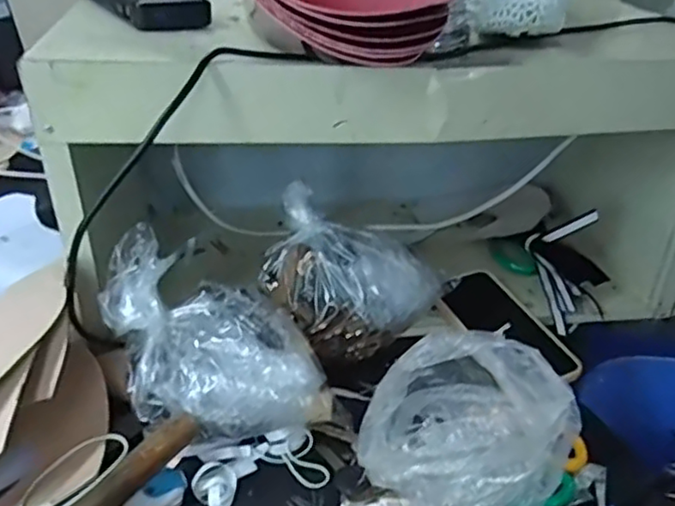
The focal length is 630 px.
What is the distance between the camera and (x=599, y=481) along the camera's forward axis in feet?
1.748

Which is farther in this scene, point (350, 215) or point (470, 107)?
point (350, 215)

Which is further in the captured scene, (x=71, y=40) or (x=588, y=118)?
(x=588, y=118)

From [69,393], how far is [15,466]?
68 millimetres

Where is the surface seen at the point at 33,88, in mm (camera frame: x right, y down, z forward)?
(-214, -116, 466)

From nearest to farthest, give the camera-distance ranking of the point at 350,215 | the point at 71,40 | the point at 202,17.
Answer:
1. the point at 71,40
2. the point at 202,17
3. the point at 350,215

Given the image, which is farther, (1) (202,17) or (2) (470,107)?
(1) (202,17)

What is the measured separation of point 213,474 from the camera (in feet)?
1.531

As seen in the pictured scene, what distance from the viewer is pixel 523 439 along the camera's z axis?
416mm

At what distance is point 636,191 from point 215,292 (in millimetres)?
463

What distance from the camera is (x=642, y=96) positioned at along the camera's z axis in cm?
59.0

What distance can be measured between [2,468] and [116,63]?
1.002ft

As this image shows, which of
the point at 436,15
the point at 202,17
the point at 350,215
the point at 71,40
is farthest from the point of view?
the point at 350,215

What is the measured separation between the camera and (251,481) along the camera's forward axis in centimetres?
47.6

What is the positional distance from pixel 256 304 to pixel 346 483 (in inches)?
6.25

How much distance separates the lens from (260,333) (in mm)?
502

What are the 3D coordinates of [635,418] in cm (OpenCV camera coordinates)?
(35.8, 19.8, 73.7)

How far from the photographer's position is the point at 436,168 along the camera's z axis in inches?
31.94

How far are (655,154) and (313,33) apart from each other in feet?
1.262

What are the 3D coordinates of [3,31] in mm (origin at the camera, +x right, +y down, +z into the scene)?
(-493, -328, 983)

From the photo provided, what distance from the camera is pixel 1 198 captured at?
2.254 feet

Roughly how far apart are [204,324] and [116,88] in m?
0.188

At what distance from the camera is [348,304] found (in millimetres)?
558
